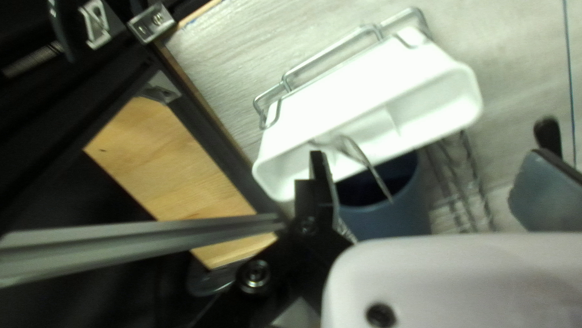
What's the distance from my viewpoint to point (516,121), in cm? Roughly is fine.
32 cm.
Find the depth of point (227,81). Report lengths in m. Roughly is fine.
0.31 m.
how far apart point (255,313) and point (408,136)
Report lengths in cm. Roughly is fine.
17 cm.
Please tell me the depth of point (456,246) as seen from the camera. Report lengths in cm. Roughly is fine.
8 cm.
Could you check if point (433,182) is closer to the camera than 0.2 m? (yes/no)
No.
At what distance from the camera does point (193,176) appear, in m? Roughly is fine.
0.38 m.
